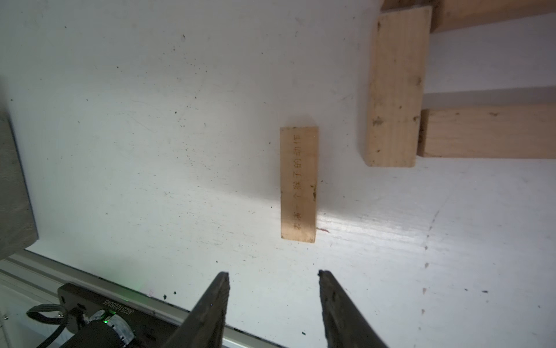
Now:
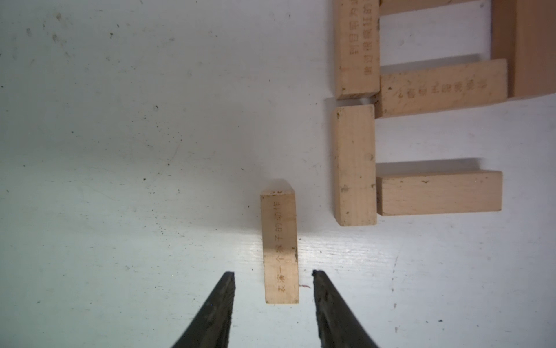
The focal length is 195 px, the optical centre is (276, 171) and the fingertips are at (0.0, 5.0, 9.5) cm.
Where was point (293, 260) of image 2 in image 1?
[311, 199]
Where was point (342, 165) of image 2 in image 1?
[377, 92]
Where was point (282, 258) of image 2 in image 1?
[299, 195]
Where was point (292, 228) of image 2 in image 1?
[312, 165]
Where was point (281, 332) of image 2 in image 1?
[297, 270]
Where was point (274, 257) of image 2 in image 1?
[291, 194]
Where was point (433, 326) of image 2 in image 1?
[474, 295]
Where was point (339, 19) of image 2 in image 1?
out of view
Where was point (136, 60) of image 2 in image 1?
out of view
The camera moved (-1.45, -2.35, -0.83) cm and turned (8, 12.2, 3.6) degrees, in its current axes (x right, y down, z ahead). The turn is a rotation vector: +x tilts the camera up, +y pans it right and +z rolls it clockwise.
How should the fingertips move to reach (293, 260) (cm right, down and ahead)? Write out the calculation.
Same point in image 1: (311, 199)
Lens distortion: small, but non-square pixels can throw off triangulation
Depth ≈ 13.5 cm
Right of the camera ≈ 1.2 cm
Down from the camera ≈ 5.8 cm
Offset = (right, down, depth) - fingertips = (1.2, 5.8, 13.5) - (0.0, 5.0, 9.5) = (1.2, 0.8, 4.0) cm
Would the fingertips close on that exact spot? no
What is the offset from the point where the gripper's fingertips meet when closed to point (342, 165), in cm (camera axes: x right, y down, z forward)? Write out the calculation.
Same point in image 1: (377, 92)
Lens distortion: small
Corrected for the turn = (377, 92) rotated by (-8, -12.2, -3.6) degrees = (322, 123)
Shift in y = 123 - 165 = -42 px
Pixels from centre = 123 - 171 = -48 px
Depth = (focal length · move down - pixels from centre · move ahead) / shift = (195 · (-2.35) - (-48) · (-0.83)) / (-42) = (-458.25 - 39.84) / (-42) = -498.09 / (-42) = 11.9 cm
Right of the camera = (x - centre x) · depth / focal length = (342 - 276) · 11.9 / 195 = 4.0 cm
Down from the camera = (y - centre y) · depth / focal length = (165 - 171) · 11.9 / 195 = -0.4 cm
Offset = (right, down, depth) - fingertips = (4.0, -0.4, 11.9) - (0.0, 5.0, 9.5) = (4.0, -5.4, 2.4) cm
Would the fingertips close on that exact spot? no
